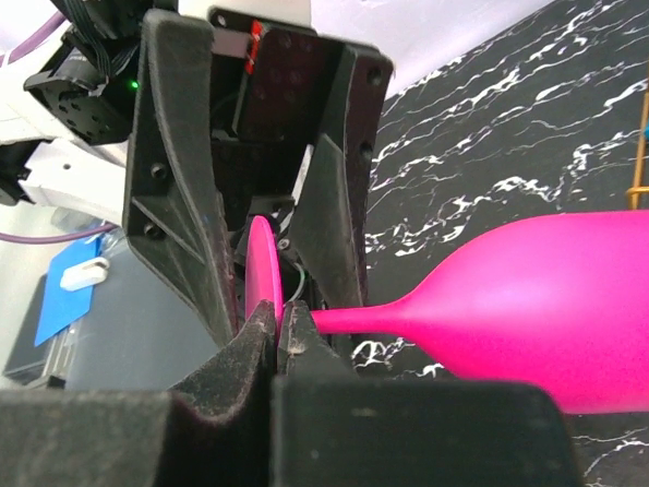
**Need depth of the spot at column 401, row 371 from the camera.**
445mm.

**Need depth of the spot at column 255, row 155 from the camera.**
218mm.

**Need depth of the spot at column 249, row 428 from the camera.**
51mm.

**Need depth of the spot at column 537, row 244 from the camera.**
171mm.

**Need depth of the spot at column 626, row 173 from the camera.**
432mm.

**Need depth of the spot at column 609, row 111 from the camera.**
476mm.

